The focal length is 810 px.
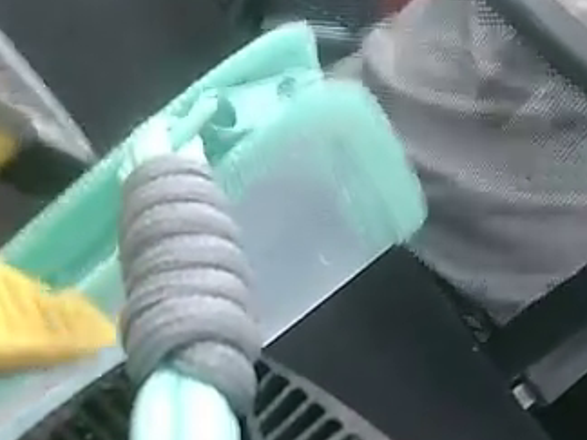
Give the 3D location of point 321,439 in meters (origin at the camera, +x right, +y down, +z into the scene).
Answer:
(0.004, 0.029, 0.108)

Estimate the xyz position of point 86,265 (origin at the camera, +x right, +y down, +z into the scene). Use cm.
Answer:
(-4.0, 0.9, 15.8)

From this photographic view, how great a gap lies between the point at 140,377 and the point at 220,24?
19.90 inches

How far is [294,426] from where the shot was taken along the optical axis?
0.109 metres

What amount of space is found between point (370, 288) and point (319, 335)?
63 mm

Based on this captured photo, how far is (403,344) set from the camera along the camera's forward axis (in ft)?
1.525

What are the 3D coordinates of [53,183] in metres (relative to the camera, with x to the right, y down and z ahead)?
(-0.053, -0.008, 0.180)

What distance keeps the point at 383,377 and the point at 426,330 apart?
0.059m

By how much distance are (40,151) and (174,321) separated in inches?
3.00

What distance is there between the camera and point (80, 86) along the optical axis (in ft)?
1.507

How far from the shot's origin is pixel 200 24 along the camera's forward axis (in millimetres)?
571

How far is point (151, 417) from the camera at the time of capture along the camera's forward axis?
0.101 metres

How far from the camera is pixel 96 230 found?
0.158 m

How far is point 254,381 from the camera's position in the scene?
0.113 metres

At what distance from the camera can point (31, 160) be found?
17.2cm

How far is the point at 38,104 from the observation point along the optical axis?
16.8 cm
